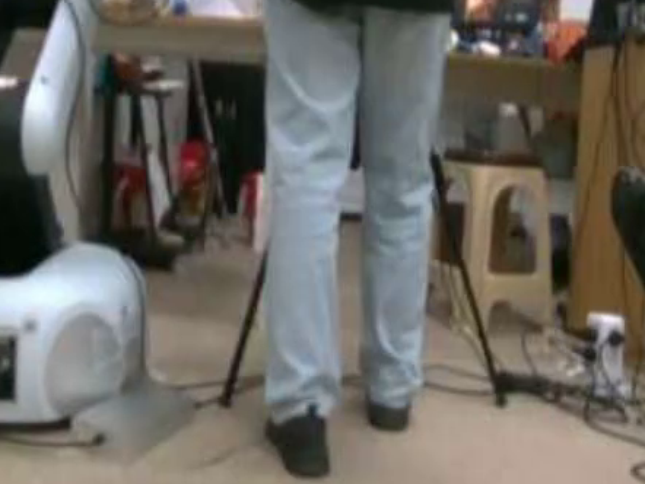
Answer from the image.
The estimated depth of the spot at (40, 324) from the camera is 4.6 feet.
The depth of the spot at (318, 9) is 4.9 feet.
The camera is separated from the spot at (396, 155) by 5.2 feet.
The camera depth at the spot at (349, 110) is 5.0 feet.
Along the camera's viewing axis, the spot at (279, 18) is 4.9 feet out.
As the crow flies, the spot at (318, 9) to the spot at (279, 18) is 0.3 feet.
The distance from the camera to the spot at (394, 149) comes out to 5.2 feet.
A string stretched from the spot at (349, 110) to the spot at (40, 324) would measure 2.4 feet.
